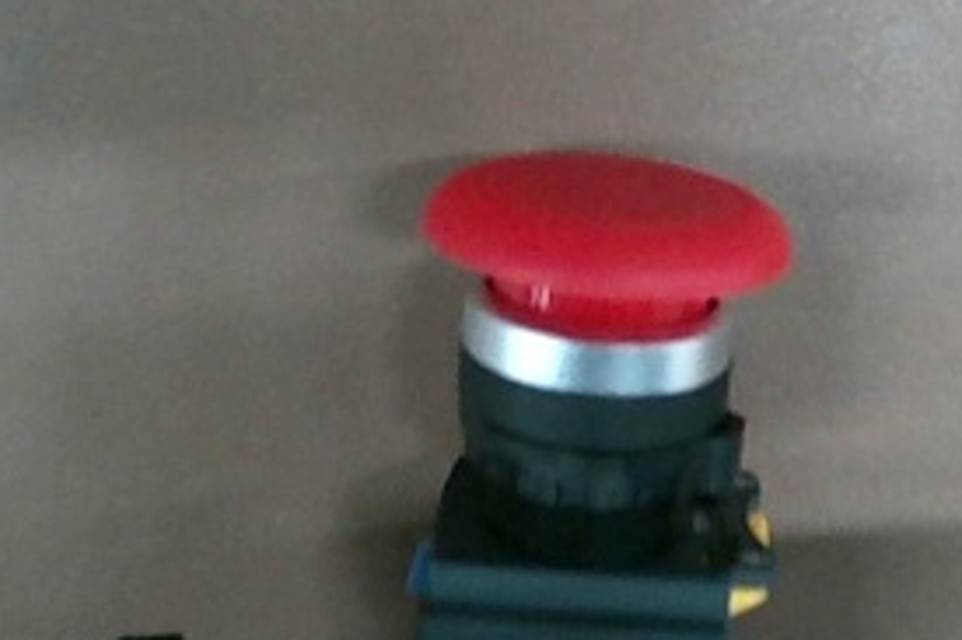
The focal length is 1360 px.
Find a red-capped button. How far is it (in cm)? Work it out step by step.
Location: (585, 243)
Edges: (423, 233), (789, 259)
Apparent size = √((789 − 423)² + (259 − 233)²) = 367 px
True size ≈ 3.7 cm
Depth = focal length × true size ÷ apparent size = 1360 × 3.7 ÷ 367 = 13.7 cm
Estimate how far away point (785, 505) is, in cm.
16.6
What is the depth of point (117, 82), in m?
0.153
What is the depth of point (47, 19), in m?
0.151
